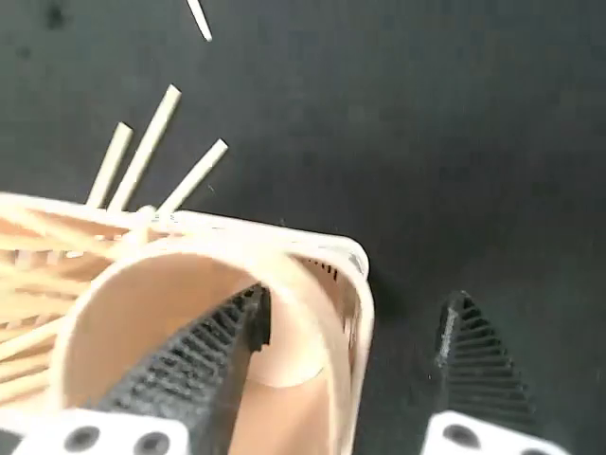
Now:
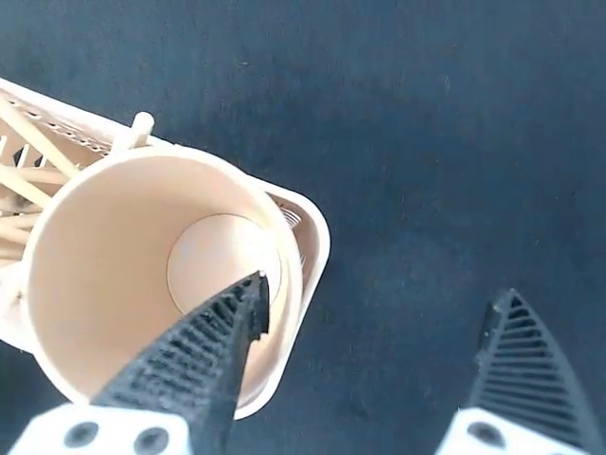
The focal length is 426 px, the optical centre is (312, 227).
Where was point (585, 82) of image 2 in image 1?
out of view
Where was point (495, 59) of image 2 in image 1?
out of view
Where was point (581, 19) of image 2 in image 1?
out of view
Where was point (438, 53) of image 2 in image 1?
out of view
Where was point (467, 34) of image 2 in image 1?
out of view
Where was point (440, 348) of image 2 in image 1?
out of view
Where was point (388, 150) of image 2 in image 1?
out of view
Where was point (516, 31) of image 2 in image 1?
out of view
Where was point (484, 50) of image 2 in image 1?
out of view
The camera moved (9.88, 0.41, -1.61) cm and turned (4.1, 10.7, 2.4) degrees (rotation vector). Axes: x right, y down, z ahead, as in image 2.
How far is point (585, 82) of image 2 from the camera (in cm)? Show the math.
In image 1: out of view, so can't triangulate
Depth ~ 30.9 cm
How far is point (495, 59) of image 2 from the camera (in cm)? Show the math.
In image 1: out of view, so can't triangulate
Depth ~ 30.8 cm
